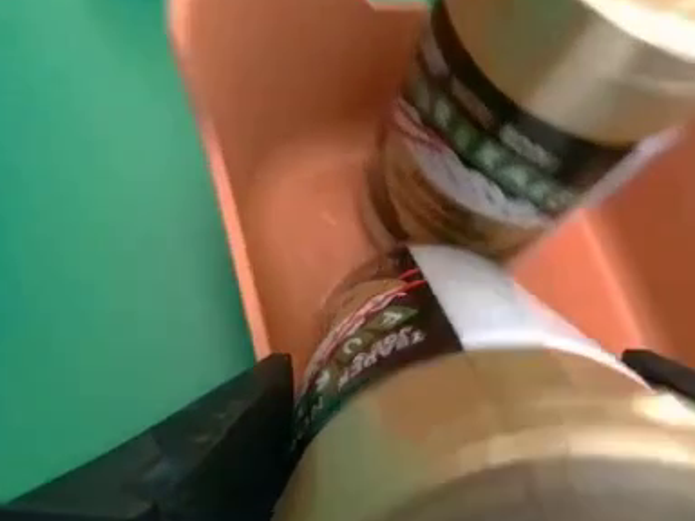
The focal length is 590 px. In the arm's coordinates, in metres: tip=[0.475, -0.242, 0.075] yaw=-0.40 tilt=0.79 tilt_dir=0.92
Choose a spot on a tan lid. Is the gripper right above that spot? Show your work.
Tan lid: at (543, 487)
Where the gripper would land: (453, 388)
Gap right in the image ≈ -0.009 m (measured in the arm's xy plane; from this camera angle, the point appears right of the landing spot)
Gap up in the image ≈ -0.021 m
Image right, in the arm's axes = (cos(yaw), sin(yaw)) = (cos(-0.40), sin(-0.40)) = (0.921, -0.389)
Image up, in the arm's axes = (-sin(yaw), cos(yaw)) = (0.389, 0.921)
Move = gap right · image right + gap up · image up = -0.009 · (0.921, -0.389) + (-0.021) · (0.389, 0.921) = (-0.016, -0.016) m
Target = tip + move = (0.475, -0.242) + (-0.016, -0.016) = (0.459, -0.258) m
Length of the move = √((-0.016)² + (-0.016)²) = 0.023 m
Lined up (within 0.02 m)? 0.023 ≥ 0.02, so no
